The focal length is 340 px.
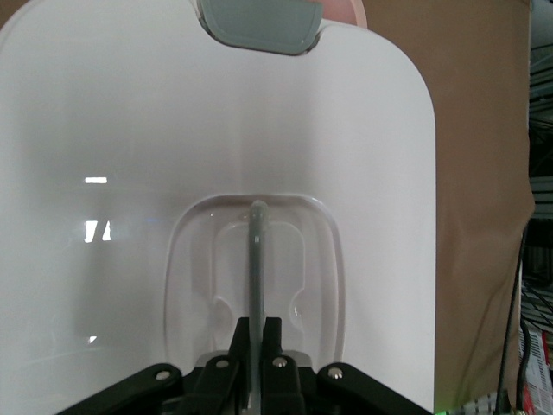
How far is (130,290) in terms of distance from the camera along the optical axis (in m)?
0.168

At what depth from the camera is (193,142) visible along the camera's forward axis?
0.178 metres

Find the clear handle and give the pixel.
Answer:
(257, 258)

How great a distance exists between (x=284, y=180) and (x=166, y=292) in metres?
0.088

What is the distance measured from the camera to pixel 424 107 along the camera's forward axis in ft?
0.672

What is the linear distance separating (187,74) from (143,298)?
118mm

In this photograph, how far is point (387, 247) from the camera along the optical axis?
8.09 inches

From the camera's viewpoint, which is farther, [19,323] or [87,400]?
[19,323]

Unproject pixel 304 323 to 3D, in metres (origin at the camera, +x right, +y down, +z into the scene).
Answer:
(0.015, 0.064, 0.191)

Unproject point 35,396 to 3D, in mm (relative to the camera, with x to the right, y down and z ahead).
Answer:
(-109, 83, 149)

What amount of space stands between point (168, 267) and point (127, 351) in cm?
4.5

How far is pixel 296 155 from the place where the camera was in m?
0.192

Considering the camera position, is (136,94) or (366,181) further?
(366,181)

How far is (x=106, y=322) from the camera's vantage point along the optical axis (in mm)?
162

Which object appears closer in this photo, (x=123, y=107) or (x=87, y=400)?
(x=87, y=400)

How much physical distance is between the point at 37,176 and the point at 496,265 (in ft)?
2.382

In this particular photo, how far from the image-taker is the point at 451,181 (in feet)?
1.879

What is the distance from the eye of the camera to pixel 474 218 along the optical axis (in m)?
0.604
